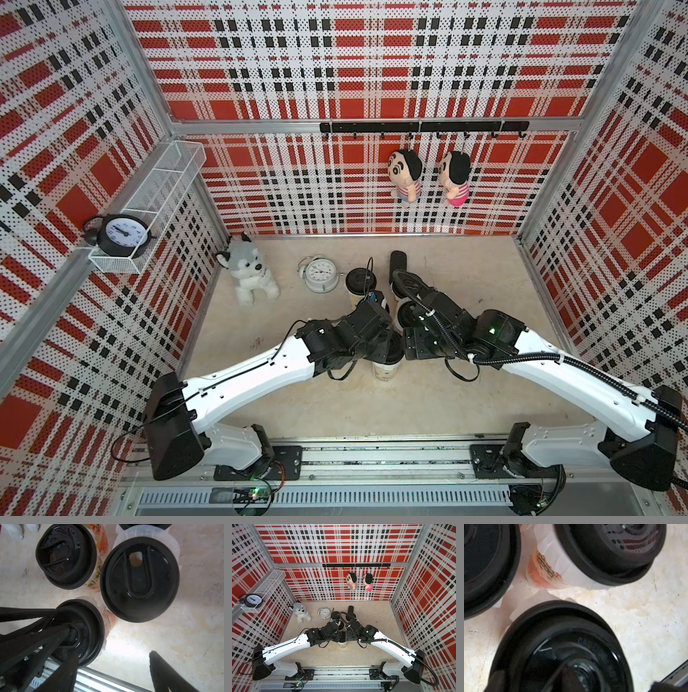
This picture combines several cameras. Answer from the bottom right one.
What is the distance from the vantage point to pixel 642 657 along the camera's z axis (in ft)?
1.178

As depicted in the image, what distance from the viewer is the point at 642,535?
122mm

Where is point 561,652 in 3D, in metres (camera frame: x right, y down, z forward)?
(-0.008, 0.021, 0.101)

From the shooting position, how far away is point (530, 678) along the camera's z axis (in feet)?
0.307

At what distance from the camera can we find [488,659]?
246 millimetres

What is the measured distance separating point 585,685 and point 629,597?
0.887ft

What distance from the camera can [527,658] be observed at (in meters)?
0.092

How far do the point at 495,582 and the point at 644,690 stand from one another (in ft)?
1.084

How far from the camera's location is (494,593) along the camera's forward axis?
0.095 m

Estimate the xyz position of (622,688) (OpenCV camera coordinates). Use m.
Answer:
(0.023, 0.040, 0.117)

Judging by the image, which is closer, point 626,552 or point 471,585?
point 471,585

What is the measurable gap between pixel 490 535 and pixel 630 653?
0.312 meters

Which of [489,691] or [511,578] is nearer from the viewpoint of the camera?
[489,691]

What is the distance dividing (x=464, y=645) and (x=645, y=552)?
0.237 metres

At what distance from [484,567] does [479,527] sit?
0.80 inches

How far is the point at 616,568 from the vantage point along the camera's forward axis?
0.117 m

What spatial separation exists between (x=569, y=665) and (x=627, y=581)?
6.1 cm

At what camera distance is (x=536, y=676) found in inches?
3.75

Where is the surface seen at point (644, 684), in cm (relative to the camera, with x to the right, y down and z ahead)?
(10.4, 11.3, 35.7)

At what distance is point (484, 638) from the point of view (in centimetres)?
24.4

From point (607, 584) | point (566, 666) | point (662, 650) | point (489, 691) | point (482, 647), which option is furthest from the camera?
point (662, 650)

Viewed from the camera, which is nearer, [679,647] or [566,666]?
[566,666]

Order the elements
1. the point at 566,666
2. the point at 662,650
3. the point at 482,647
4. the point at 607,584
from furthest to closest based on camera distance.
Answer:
the point at 662,650
the point at 482,647
the point at 607,584
the point at 566,666
